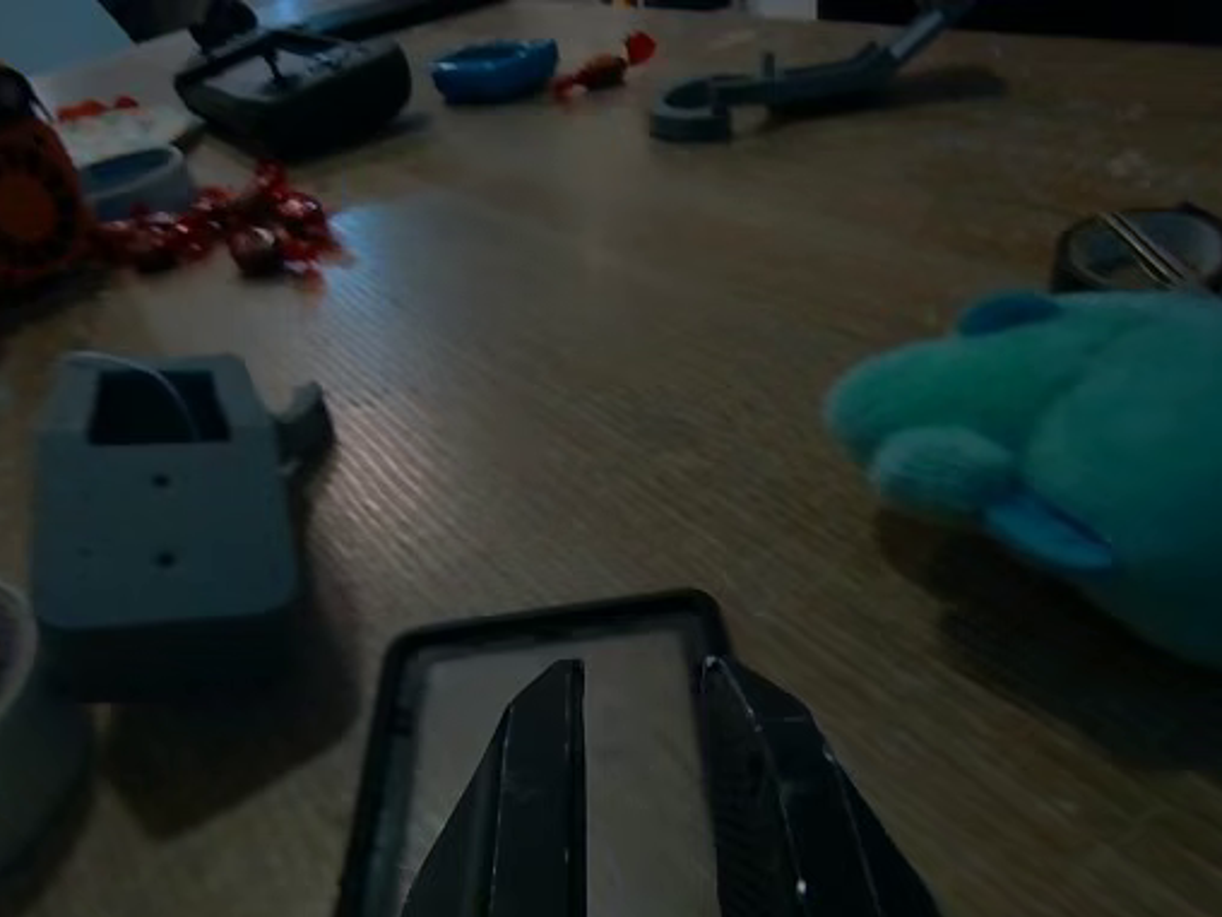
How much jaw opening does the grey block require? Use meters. about 0.048 m
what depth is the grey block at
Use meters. about 0.185 m
